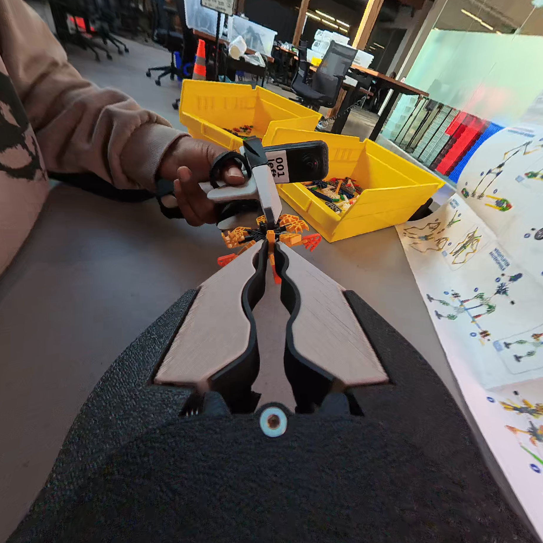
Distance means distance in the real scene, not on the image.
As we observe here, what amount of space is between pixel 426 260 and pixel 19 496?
1.748 feet

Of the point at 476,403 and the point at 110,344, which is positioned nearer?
the point at 110,344

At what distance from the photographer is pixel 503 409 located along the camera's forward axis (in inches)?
9.63

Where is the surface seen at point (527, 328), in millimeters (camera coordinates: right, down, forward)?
(292, 65, 270)

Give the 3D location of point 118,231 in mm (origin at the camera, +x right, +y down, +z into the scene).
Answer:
(-180, -46, 280)

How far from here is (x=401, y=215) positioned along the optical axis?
47.9 cm

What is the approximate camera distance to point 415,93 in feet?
8.661

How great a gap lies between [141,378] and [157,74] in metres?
4.943

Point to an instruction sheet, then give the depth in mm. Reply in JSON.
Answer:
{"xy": [487, 278], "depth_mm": 334}

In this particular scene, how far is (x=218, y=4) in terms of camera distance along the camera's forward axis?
1626 mm

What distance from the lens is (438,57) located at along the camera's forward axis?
4.267m

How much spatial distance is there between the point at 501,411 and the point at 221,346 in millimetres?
326

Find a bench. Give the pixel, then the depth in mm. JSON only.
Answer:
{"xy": [97, 278], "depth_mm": 230}

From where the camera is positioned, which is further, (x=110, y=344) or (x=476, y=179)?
(x=476, y=179)

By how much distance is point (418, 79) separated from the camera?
15.080ft

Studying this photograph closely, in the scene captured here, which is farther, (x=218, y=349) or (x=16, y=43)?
(x=16, y=43)

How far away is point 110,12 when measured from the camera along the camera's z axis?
3.498 meters

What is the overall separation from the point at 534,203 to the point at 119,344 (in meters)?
0.500

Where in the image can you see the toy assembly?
[266,232]

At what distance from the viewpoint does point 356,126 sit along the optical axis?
4749 millimetres
